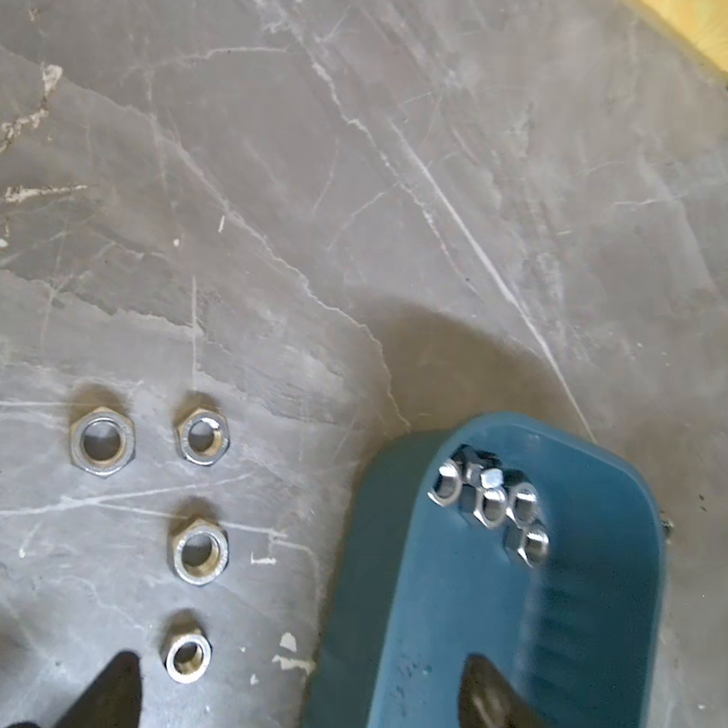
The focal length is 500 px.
- Would you need to slide right to line up with the nuts seen at <178, 555>?
- No.
- How far is the nuts seen at <178, 555> from where the picture was taken? No need to be exact.
- 206 mm.
